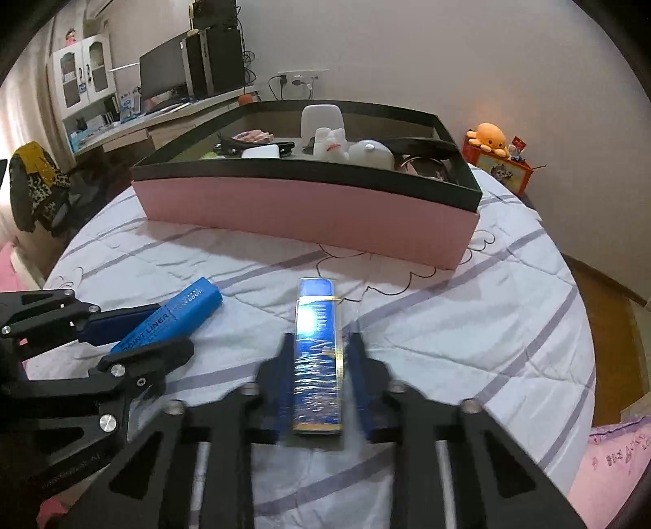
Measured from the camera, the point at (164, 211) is 7 inches away.
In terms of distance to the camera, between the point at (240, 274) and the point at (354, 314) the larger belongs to the point at (240, 274).
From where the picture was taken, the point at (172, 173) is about 6 inches away.
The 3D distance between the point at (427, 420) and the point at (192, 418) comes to 3 inches.
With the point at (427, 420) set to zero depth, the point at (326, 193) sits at 3 inches.
